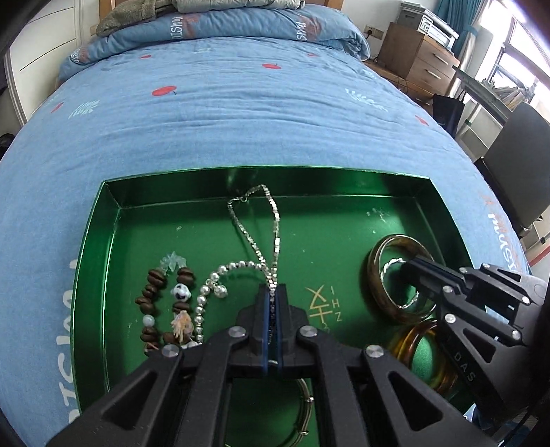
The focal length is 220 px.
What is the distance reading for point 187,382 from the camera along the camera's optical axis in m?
0.058

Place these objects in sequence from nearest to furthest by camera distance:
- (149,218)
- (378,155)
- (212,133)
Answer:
(149,218), (212,133), (378,155)

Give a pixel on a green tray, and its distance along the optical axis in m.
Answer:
(100, 242), 0.112 m

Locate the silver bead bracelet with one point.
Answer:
(221, 291)

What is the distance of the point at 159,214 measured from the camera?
0.146 metres

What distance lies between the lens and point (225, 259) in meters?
0.137

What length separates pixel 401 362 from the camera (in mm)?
101

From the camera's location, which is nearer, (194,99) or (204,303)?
(204,303)

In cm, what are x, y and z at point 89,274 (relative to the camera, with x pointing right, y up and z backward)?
(-11.5, -3.0, -9.4)

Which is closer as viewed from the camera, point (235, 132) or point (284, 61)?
point (235, 132)

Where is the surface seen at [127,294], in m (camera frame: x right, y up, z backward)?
(-0.098, -0.046, -0.112)

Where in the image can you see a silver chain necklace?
(256, 221)

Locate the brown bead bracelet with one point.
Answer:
(149, 298)

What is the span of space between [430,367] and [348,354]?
0.394 ft

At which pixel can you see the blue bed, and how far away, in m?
[240,112], 0.246 m

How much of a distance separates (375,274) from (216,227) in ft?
0.384

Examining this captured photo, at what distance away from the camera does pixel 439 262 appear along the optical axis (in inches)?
6.37

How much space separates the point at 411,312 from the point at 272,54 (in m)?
0.658

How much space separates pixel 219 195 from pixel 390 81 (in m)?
1.519

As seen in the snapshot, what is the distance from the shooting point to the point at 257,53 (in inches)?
18.16

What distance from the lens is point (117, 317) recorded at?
10.2 centimetres

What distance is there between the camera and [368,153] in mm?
243
